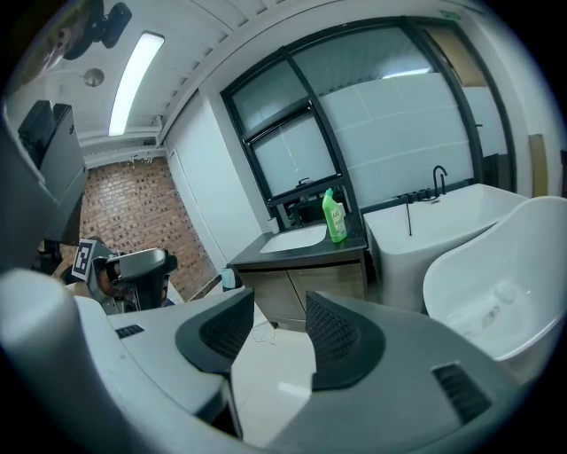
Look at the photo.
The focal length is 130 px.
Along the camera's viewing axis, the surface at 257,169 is 1.5 m out.
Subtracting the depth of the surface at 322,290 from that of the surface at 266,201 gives 0.9 m.
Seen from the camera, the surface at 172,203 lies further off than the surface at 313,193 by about 0.3 m.
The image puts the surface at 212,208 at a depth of 1.6 m.
